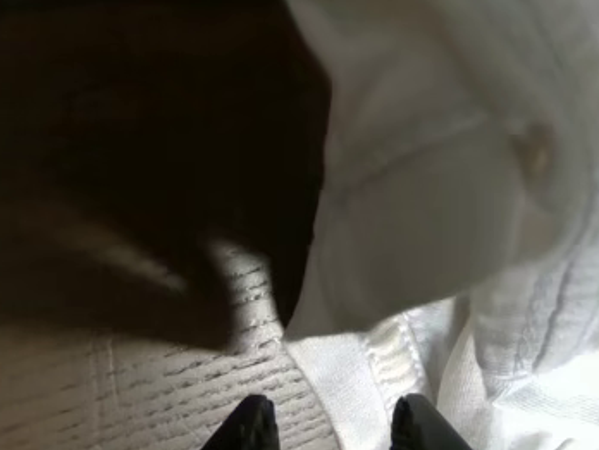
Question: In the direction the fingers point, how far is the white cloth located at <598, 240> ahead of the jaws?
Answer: About 0.9 in.

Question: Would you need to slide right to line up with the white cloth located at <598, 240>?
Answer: Yes.

